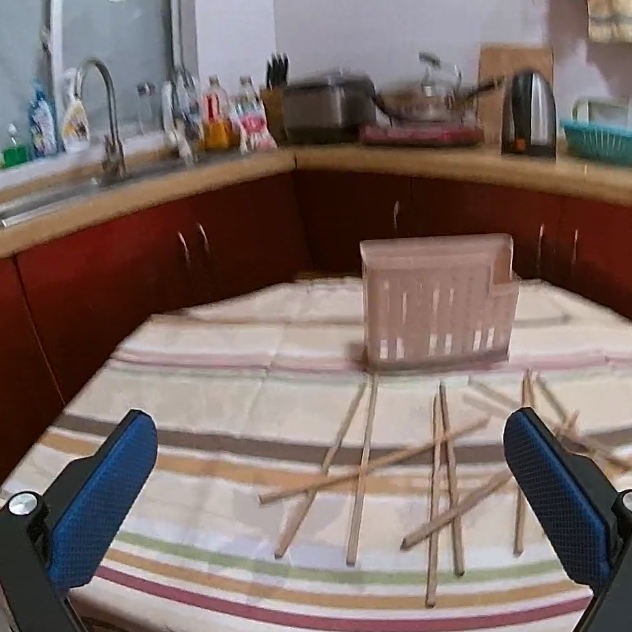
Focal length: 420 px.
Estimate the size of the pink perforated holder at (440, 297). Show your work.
Actual size ≈ 15.3 cm
Edge pixels: (437, 238), (444, 366)
Size in the image = √((444 − 437)² + (366 − 238)²) = 128 px
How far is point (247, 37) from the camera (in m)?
1.551
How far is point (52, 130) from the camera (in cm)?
102.1
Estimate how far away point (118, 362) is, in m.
0.540
